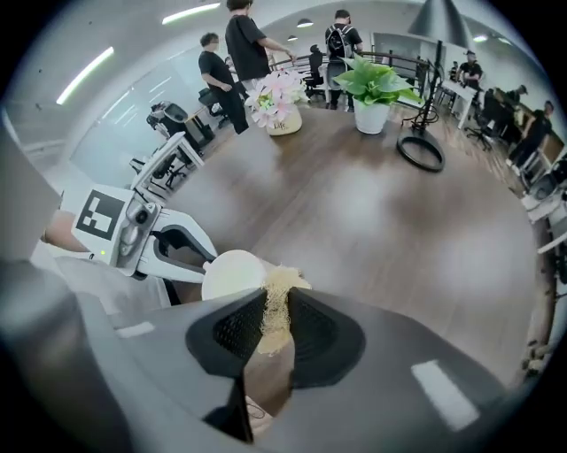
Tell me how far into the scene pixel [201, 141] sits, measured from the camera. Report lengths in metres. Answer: Looks like 2.899 m.
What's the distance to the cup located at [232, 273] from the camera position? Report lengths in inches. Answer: Roughly 5.0 in.
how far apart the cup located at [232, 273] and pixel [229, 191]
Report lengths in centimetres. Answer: About 26.8 cm apart.
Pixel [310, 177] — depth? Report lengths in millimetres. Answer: It's 284 mm away.
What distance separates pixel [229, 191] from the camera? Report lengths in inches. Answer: 13.4 in, roughly.
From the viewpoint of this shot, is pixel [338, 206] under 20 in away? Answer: yep
